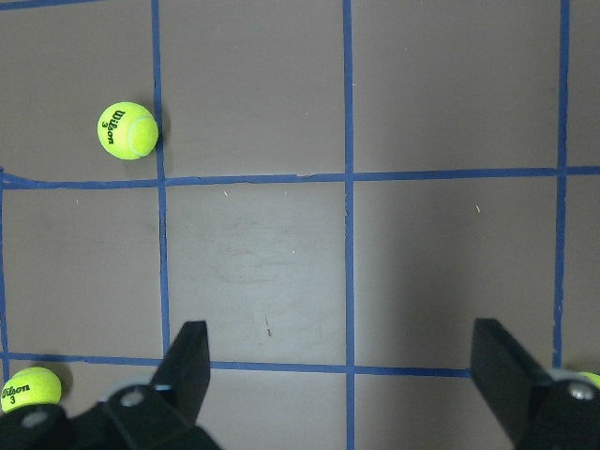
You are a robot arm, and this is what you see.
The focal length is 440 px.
**Question:** Estimate how far from the lens pixel 125,68 is.
**Answer:** 0.552 m

**Question:** What is the true 3D distance from pixel 492,233 to pixel 354,170?
**Answer:** 0.176 m

**Question:** Which lies at the greater depth: pixel 190,406 or pixel 492,233?
**Answer:** pixel 492,233

**Question:** Could you work out the distance between pixel 52,373 and pixel 488,164?
**Answer:** 0.611 m

**Question:** Distance of pixel 442,397 relative to pixel 125,68?
**Answer:** 0.564 m

**Question:** If I'm looking through this camera, how far away is pixel 354,170?
**Answer:** 0.523 m

